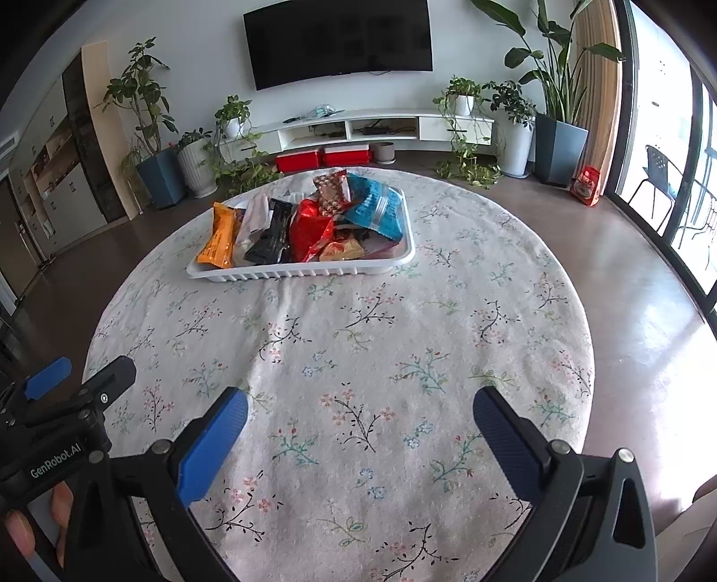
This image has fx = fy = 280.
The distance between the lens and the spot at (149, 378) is 23 cm.
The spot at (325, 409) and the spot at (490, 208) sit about 39 cm from each other.
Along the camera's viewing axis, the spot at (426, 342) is 24 cm out.
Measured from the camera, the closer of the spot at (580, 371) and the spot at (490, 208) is the spot at (580, 371).
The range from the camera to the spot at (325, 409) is 20 cm.
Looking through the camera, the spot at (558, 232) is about 120 cm away.
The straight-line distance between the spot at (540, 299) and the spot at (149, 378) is 43 cm.
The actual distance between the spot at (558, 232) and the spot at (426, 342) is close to 150 cm.
